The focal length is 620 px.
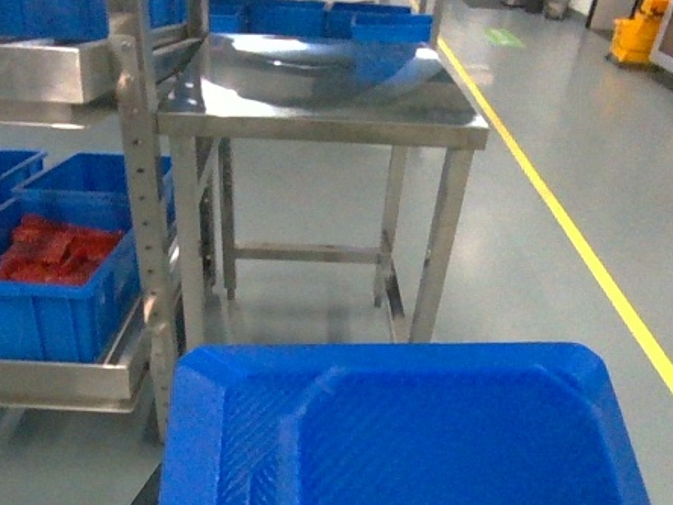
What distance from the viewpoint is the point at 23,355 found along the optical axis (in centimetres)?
105.8

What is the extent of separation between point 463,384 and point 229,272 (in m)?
1.801

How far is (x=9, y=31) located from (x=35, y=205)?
1.288 ft

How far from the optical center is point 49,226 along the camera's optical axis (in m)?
1.396

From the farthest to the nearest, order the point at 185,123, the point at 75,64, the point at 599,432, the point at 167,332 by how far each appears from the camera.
the point at 167,332
the point at 185,123
the point at 75,64
the point at 599,432

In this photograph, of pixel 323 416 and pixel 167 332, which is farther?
pixel 167 332

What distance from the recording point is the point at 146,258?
109.2cm

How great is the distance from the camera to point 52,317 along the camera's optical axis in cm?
102.9

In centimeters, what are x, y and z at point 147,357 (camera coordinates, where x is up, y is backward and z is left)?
(-21.2, -120.8, 38.1)

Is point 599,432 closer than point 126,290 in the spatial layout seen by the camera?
Yes

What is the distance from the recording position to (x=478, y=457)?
0.211 ft

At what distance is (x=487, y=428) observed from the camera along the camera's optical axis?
66mm

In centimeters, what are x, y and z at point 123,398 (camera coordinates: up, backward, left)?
(-26.7, -108.8, 39.0)

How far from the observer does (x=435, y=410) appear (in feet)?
0.220

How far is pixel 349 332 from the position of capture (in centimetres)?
179.9

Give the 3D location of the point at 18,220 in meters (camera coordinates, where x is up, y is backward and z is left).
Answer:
(0.075, -1.406, 0.745)

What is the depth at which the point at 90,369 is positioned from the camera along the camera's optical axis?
1054 millimetres

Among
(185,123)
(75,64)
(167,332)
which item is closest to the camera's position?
(75,64)

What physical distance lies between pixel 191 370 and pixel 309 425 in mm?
19

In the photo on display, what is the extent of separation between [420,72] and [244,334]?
34.02 inches

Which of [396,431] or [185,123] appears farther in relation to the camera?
[185,123]

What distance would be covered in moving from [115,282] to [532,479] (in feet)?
3.850

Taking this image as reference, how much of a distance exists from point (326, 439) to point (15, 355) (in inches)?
45.61
